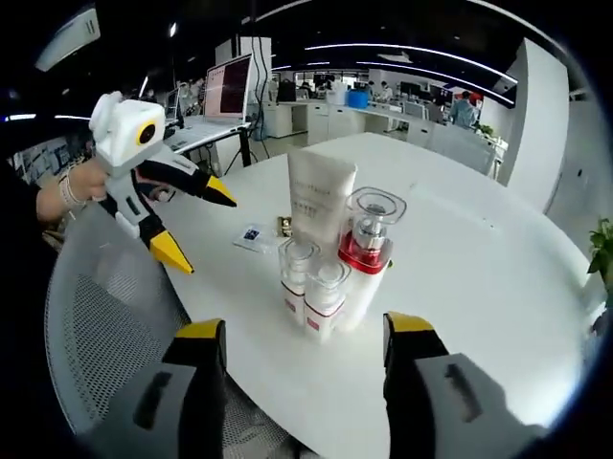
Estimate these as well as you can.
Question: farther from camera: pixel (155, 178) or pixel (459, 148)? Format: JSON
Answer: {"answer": "pixel (459, 148)"}

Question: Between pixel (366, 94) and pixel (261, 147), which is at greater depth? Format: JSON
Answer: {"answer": "pixel (261, 147)"}

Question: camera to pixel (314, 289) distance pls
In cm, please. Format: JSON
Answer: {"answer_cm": 13.8}

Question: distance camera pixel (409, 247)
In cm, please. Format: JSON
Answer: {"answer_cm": 32.0}

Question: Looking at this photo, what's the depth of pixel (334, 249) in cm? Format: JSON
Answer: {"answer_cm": 15.8}

